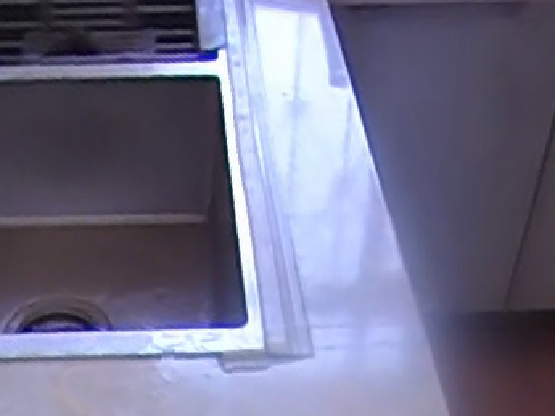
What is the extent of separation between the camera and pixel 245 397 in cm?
72.4

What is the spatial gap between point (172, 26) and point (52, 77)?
229mm

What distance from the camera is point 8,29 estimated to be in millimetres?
1351

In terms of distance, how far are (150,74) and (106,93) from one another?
60 millimetres

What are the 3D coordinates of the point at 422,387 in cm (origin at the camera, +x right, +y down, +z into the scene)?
(10.5, 13.2, 74.2)

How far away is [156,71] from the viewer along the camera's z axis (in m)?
1.142

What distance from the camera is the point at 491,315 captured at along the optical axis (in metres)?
1.767

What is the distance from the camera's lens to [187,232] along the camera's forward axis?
47.57 inches

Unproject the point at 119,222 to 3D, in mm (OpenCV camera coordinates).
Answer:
(-189, 17, 1184)

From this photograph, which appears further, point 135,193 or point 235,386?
point 135,193

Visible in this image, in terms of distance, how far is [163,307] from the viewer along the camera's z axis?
112.0cm

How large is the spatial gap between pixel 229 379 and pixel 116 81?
518 mm

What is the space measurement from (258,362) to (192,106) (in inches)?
20.30

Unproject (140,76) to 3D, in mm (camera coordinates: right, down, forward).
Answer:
(-158, -152, 1147)

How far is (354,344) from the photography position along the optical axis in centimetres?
76.5

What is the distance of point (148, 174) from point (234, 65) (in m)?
0.226

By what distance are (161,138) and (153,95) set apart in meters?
0.089

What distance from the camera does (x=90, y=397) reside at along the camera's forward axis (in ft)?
2.381

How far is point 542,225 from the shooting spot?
1588mm
